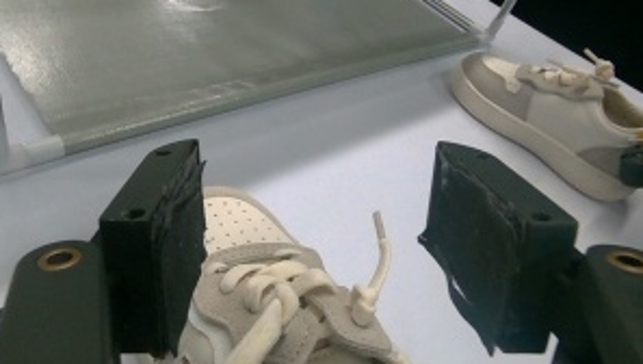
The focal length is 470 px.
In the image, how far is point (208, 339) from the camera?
13.2cm

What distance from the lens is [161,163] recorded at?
0.09m

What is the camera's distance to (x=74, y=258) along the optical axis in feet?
0.23

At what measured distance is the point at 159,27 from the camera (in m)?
0.34

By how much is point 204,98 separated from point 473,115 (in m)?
0.22

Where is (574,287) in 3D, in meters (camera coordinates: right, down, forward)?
(0.040, 0.017, 0.077)

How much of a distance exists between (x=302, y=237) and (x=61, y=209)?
118 millimetres

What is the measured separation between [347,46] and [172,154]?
1.108ft

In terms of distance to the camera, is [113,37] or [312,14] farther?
[312,14]

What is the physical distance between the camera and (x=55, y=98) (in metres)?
0.25

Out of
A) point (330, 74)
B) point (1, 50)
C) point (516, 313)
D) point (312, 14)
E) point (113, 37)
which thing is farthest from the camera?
point (312, 14)

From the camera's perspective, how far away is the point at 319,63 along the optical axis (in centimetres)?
37.5

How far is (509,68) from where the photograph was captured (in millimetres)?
384

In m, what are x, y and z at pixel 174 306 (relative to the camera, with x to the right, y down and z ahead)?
(-0.026, 0.022, 0.082)

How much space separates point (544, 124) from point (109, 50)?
317mm

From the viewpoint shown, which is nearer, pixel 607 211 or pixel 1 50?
pixel 1 50

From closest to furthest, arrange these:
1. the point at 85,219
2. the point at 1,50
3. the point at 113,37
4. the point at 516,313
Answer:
the point at 516,313 < the point at 85,219 < the point at 1,50 < the point at 113,37

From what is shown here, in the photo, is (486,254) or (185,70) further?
(185,70)

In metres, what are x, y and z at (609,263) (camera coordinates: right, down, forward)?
(0.043, 0.012, 0.073)

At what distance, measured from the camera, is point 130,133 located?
0.25 metres

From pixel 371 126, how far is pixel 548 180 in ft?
0.47

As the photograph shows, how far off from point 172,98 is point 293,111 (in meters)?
0.08

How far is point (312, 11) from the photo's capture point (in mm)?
434
